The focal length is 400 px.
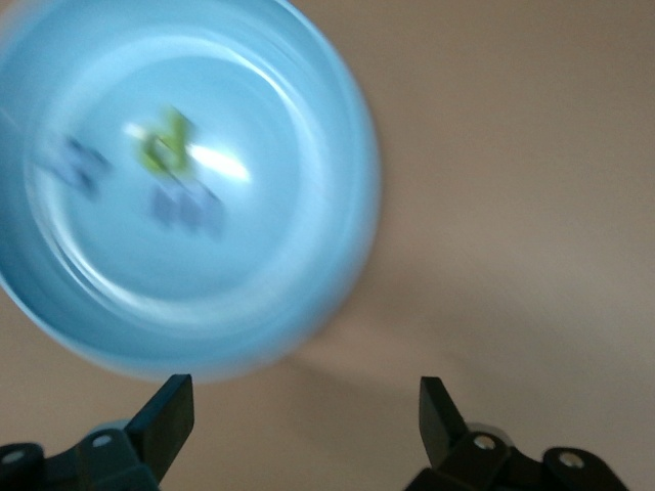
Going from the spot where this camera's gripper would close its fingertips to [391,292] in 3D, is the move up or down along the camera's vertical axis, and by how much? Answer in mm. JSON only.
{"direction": "up", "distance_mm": 39}

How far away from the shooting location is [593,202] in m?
0.210

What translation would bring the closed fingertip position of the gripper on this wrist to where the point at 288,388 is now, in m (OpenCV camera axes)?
(-0.013, 0.015, 0.056)

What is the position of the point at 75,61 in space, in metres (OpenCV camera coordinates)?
(-0.126, -0.093, 0.194)

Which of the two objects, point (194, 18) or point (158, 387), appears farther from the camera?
point (158, 387)

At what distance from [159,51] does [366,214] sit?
13.4cm

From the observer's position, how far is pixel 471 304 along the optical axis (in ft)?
0.706

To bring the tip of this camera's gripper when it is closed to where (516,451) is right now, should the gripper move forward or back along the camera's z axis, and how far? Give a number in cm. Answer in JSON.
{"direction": "back", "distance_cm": 5.8}

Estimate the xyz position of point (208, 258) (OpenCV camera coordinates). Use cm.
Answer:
(-6.5, 0.4, 20.9)

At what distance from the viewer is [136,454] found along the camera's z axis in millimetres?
104

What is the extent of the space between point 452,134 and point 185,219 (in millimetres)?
147

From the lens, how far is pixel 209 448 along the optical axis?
0.224 meters

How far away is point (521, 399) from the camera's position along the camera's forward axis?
0.219 m

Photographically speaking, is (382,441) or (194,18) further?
(382,441)

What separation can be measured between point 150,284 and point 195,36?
0.423ft

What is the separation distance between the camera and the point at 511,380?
0.219 m

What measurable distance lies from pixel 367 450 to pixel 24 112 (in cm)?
25.2

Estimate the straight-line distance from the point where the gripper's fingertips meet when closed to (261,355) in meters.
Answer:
0.061

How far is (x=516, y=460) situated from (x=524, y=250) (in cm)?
13.5

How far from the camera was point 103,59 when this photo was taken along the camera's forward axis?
0.644 feet

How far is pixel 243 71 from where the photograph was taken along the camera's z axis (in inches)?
7.82

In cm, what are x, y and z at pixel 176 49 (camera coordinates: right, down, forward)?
(-7.8, -10.1, 19.8)

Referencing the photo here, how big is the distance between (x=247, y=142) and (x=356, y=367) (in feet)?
0.440

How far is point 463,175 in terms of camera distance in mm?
210
